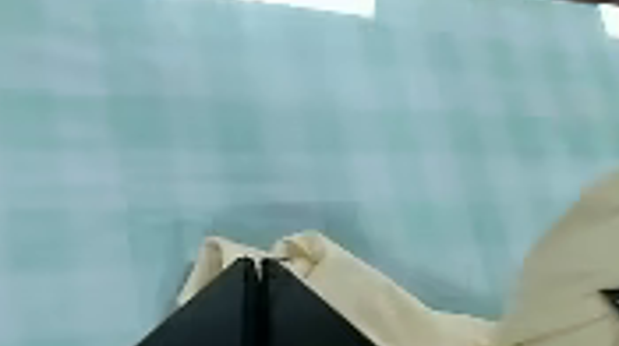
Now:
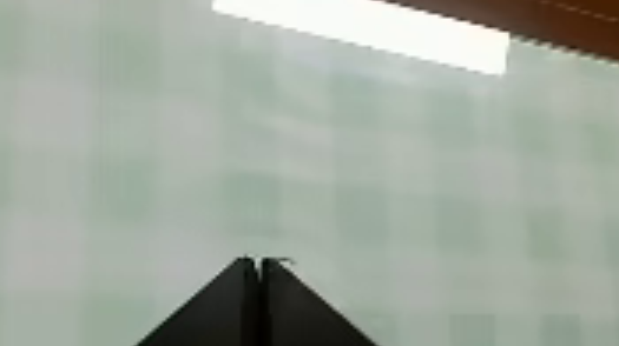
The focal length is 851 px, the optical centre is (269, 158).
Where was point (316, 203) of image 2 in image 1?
[89, 115]
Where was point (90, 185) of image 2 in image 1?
out of view
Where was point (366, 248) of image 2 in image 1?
[141, 152]
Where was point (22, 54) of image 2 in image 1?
out of view
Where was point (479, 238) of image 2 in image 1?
[255, 136]
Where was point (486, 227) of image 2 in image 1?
[261, 127]
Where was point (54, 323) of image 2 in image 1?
out of view
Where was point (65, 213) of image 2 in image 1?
out of view
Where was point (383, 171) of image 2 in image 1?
[156, 82]
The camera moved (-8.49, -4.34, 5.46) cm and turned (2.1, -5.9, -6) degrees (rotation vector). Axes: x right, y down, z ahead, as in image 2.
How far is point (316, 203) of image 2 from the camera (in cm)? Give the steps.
In image 1: (89, 115)
Lens distortion: small
Without the rotation = (89, 115) rotated by (-2.1, 5.9, 6) degrees = (183, 133)
Disparity in x = 183 - 316 = -133 px
Pixels from centre = 183 - 269 = -86 px
Depth = (focal length * move right - pixels from centre * move ahead) / disparity = (851 * (-8.49) - (-86) * 5.46) / (-133) = (-7224.99 - (-469.56)) / (-133) = -6755.43 / (-133) = 50.8 cm
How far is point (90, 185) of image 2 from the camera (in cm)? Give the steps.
In image 1: out of view, so can't triangulate
Depth ~ 44.5 cm
